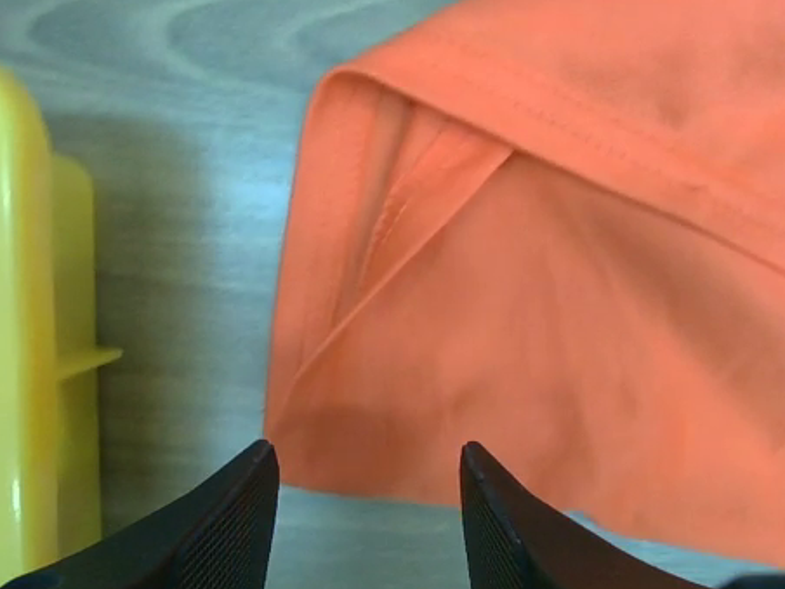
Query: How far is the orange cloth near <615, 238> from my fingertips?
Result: 8.6 cm
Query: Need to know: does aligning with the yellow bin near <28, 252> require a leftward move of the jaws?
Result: yes
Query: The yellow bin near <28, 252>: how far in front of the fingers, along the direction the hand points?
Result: 1.6 cm
